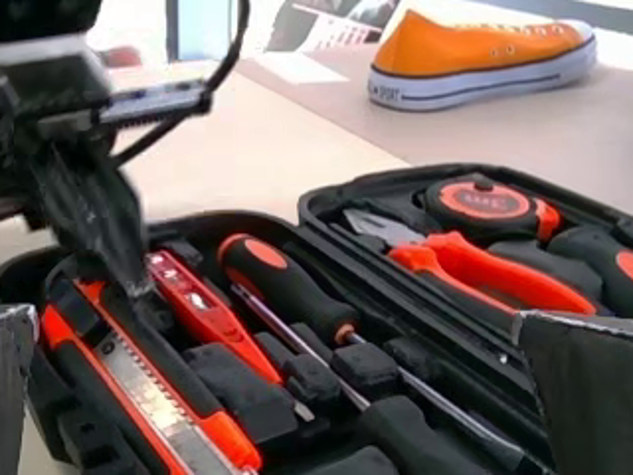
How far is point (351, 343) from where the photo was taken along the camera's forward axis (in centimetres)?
31.8

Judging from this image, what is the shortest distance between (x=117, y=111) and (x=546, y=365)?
23.1 centimetres

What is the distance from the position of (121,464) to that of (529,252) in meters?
0.231

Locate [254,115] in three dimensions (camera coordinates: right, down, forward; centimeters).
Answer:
(-5.3, -10.0, 64.9)

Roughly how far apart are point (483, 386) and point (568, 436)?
19.8cm

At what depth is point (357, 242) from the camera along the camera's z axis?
0.374 m

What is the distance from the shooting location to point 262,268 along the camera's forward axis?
1.155ft

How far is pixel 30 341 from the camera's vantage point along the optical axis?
9.9 cm

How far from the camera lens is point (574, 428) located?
0.301 ft

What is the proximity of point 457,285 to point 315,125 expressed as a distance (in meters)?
0.324

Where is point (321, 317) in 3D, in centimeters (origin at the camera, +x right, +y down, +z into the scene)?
(0.1, 3.3, 32.2)

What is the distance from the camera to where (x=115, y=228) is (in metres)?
0.280

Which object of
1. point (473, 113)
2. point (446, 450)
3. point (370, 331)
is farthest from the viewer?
point (473, 113)

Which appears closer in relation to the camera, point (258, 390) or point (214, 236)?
point (258, 390)

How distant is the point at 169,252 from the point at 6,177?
0.096 meters

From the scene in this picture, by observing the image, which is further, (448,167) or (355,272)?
(448,167)

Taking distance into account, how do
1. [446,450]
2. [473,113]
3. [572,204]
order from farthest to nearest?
1. [473,113]
2. [572,204]
3. [446,450]

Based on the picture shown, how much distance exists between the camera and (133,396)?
0.258 meters

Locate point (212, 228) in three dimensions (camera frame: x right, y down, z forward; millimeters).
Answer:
(-53, -5, 389)

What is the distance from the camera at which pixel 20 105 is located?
27.5 cm

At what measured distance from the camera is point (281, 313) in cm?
33.5

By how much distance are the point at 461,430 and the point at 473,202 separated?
181mm
